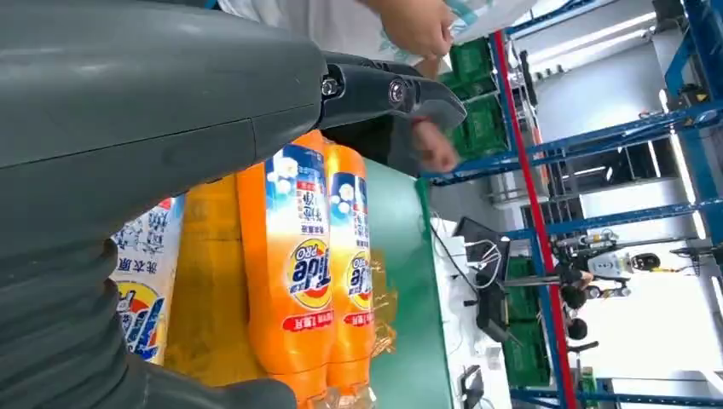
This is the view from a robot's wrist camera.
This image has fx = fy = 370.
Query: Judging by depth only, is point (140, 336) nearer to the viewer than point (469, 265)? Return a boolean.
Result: true
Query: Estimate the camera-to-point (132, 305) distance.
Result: approx. 20.8cm
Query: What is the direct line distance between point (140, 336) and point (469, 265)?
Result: approx. 64.3cm
